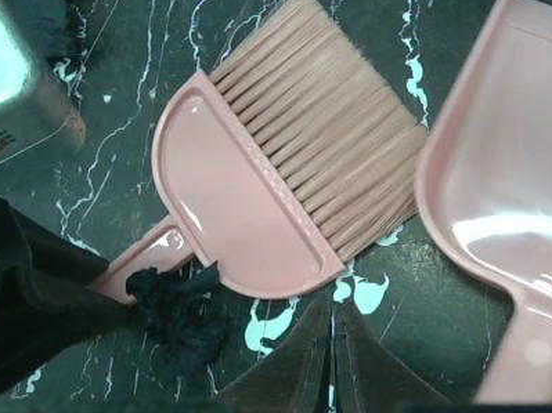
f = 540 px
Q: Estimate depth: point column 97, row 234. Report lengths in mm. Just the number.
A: 283
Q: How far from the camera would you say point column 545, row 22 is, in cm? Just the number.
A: 23
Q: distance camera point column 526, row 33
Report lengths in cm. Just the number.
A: 23
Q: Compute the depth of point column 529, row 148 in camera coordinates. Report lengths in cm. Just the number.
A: 22
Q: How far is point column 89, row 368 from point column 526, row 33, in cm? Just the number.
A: 25
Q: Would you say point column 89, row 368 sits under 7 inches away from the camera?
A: no
